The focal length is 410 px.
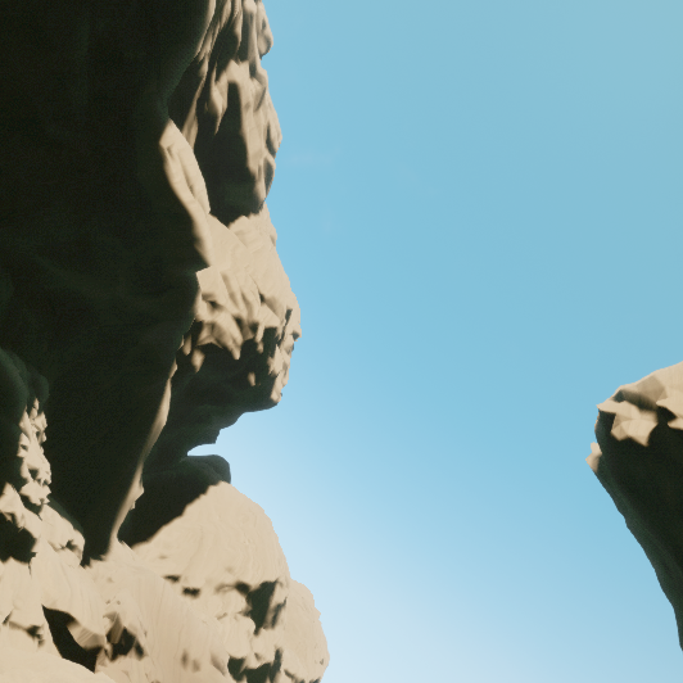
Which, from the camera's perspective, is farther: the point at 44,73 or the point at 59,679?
the point at 44,73

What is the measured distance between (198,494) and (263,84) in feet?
145

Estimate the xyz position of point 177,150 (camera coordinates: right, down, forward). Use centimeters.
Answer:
(-888, -1035, 2136)

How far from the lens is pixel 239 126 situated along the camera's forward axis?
41.6 metres

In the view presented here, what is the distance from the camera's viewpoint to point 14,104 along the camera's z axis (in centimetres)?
1360

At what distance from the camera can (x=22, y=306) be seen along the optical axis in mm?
17881

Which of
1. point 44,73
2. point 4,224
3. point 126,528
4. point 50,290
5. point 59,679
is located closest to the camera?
point 59,679

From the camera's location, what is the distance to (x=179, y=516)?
36035 mm

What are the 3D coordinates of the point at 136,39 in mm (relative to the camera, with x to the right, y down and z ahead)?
(-8972, -13231, 16929)

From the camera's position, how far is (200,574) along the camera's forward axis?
33.4 meters

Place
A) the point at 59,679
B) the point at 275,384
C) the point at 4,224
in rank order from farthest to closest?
the point at 275,384 → the point at 4,224 → the point at 59,679

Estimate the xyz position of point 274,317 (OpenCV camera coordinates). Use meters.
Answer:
(-7.37, -2.73, 43.95)

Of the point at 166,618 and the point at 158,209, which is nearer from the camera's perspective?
the point at 158,209

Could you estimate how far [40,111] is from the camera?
14.5 meters

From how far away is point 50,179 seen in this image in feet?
51.5

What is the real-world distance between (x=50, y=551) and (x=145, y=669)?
781 cm

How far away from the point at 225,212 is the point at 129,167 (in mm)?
26241

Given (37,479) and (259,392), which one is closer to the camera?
(37,479)

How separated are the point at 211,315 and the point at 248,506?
833 inches

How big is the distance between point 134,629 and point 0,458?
11.1 meters

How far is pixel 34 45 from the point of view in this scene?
42.8ft

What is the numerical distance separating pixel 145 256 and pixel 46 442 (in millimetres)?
11176

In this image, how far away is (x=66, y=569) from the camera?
694 inches
